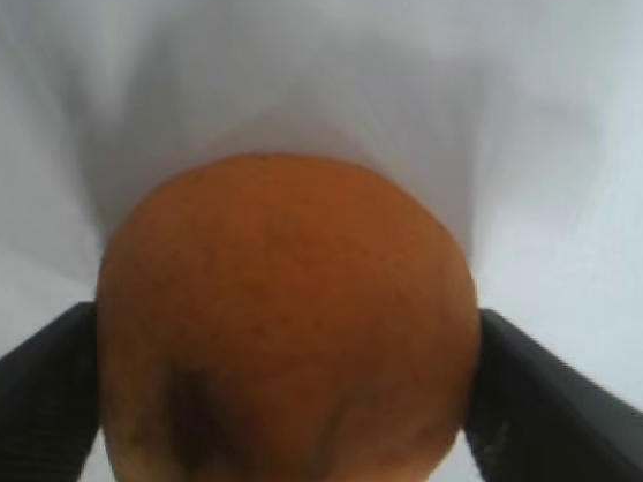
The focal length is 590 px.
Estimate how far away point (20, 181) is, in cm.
14.0
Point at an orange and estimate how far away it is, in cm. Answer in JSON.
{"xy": [287, 314], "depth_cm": 8.9}
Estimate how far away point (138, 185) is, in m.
0.136
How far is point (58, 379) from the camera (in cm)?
9.5
